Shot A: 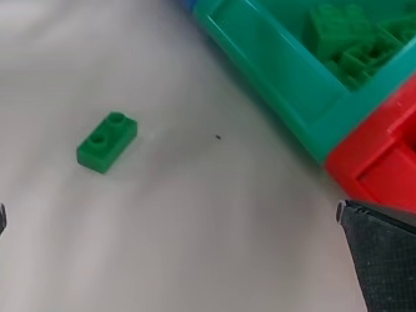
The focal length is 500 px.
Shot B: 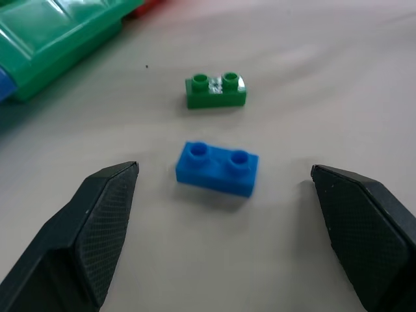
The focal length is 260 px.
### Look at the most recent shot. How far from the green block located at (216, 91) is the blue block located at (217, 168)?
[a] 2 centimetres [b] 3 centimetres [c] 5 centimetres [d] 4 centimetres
c

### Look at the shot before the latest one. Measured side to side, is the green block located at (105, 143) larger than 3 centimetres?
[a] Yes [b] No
b

